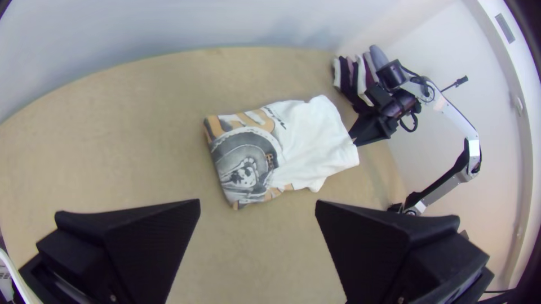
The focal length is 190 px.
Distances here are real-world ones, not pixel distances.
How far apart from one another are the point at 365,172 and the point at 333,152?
265 millimetres

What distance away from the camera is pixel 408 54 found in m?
1.047

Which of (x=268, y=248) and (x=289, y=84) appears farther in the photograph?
(x=289, y=84)

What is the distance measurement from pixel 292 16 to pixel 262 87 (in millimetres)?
295

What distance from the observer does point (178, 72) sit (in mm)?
348

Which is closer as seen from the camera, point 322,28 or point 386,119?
point 386,119

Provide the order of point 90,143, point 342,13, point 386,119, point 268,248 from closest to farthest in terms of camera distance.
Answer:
point 90,143 → point 268,248 → point 386,119 → point 342,13

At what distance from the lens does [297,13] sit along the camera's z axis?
0.482 metres

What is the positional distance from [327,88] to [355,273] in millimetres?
623

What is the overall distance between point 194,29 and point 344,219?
1.525 ft

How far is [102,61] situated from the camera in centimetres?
26.8

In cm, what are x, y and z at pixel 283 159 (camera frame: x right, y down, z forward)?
(4.6, 0.7, 33.5)

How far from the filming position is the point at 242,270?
0.285 metres

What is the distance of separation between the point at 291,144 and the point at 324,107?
130 millimetres

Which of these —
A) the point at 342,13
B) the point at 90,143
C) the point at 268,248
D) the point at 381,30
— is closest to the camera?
the point at 90,143

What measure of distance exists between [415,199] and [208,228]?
1.894ft

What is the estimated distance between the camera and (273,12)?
44.0cm

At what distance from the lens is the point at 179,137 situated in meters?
0.311

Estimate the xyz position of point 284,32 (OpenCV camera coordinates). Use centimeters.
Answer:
(9.3, -41.9, 56.0)

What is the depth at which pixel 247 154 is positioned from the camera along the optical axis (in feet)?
0.984

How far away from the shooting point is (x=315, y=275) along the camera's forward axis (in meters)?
0.344

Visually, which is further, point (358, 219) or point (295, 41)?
point (295, 41)

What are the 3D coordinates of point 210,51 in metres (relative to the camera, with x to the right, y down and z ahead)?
(-0.110, -0.249, 0.408)
